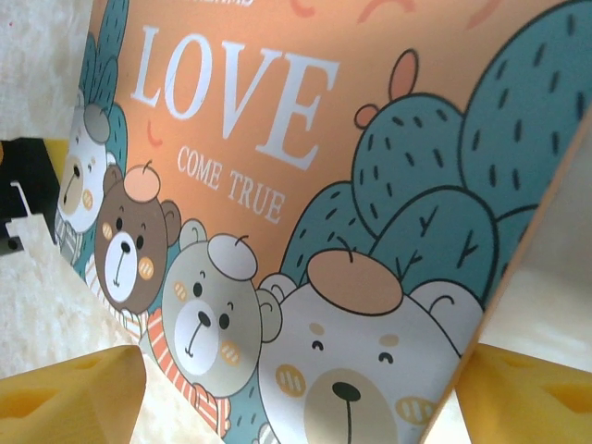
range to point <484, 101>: 6.1 cm
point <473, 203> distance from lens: 6.2 cm
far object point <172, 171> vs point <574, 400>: point <172, 171>
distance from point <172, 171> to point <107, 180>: 4.2 cm
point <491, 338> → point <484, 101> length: 9.5 cm
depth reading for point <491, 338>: 12.5 cm
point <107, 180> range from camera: 13.7 cm
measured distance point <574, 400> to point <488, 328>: 5.7 cm
